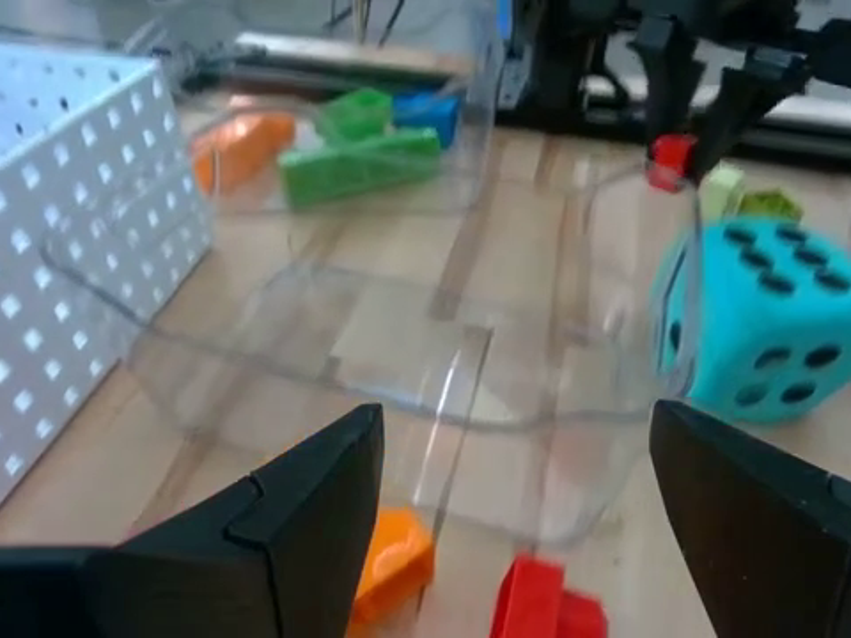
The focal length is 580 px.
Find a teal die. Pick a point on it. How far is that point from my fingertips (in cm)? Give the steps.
Where the fingertips would meet: pixel (522, 424), depth ≈ 11.0 cm
Teal die: pixel (789, 311), depth ≈ 25.6 cm
Ahead = object depth − fingertip depth = 25.6 − 11.0 = 14.6 cm
Right of the fingertips ≈ 13.4 cm
Down from the fingertips ≈ -2.5 cm
Straight-line distance = √(ahead² + right² + down²) = √(14.6² + 13.4² + (-2.5)²) = 20.0 cm
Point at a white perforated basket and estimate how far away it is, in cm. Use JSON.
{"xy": [13, 160], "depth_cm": 23.7}
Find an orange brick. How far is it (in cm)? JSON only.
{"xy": [399, 557], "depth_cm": 21.4}
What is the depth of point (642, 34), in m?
0.325
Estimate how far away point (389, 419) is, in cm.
29.9
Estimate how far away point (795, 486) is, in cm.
7.0
